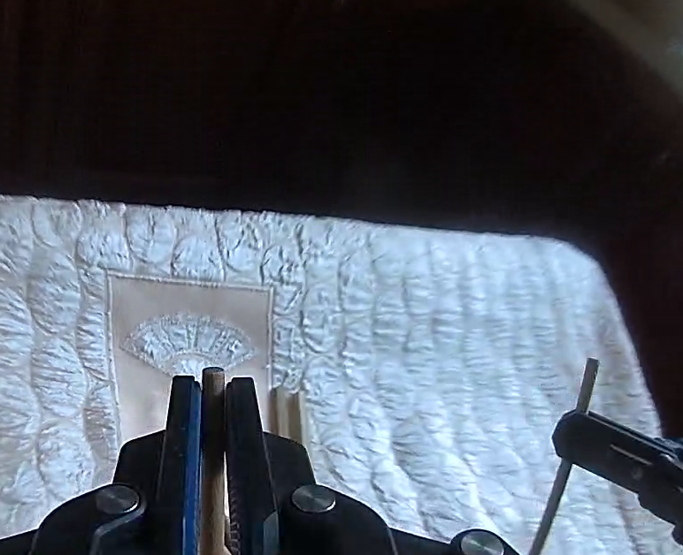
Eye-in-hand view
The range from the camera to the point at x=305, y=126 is 1.015 metres.
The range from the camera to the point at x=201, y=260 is 0.315 metres.
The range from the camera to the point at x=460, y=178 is 1.131 metres.
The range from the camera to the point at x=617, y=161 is 0.818 metres.
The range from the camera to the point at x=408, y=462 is 0.346 metres.
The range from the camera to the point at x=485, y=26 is 0.982 metres.
